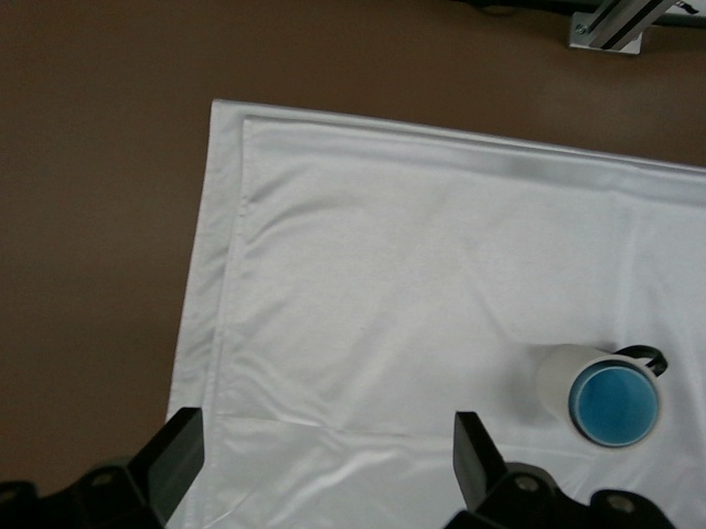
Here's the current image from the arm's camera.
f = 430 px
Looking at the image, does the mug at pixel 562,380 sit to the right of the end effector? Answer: Yes.
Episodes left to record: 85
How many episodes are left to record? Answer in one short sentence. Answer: There are 85 episodes left to record.
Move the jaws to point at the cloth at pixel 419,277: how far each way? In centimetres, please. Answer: 8.3 cm to the right / 2.4 cm up.
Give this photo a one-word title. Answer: Tabletop
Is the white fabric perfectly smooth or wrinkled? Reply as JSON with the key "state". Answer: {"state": "wrinkled"}
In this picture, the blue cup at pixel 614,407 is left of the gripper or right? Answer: Right.
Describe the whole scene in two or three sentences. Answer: A white mug with a blue interior and a black handle sits on a slightly wrinkled white cloth spread over a brown surface. Two black gripper fingers reach in from the bottom edge, and part of a metal frame shows at the top right.
